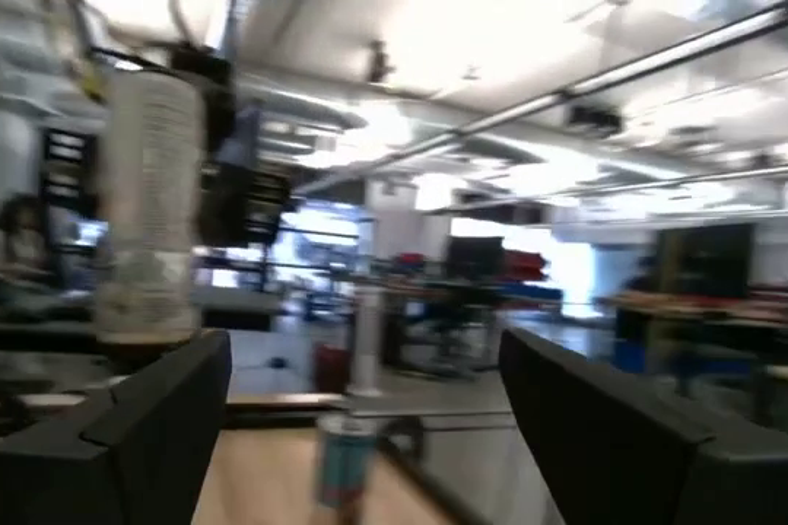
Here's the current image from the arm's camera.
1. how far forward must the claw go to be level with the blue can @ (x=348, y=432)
0.258m.
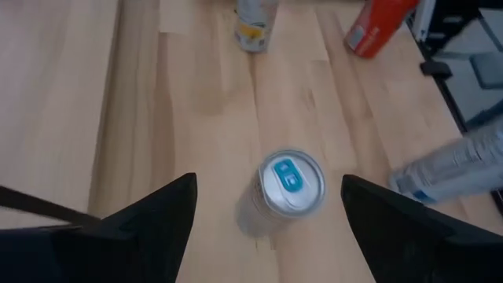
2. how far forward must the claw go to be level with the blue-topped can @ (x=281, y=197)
0.059m.
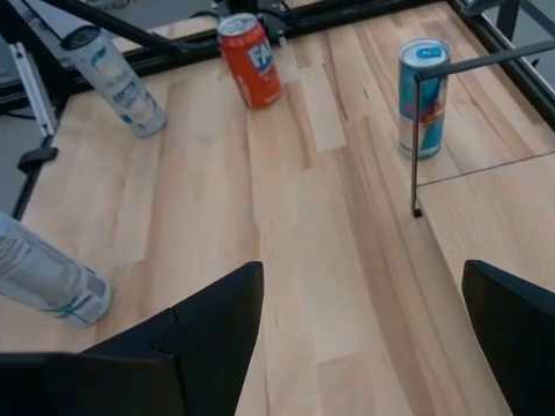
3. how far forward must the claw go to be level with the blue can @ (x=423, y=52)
0.319m.
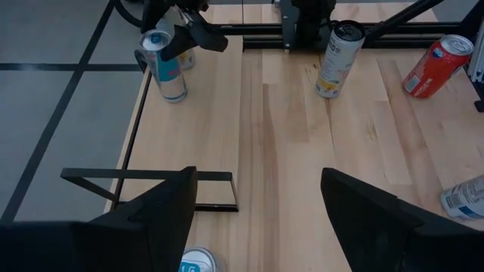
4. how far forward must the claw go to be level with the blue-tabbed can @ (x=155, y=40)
0.327m.
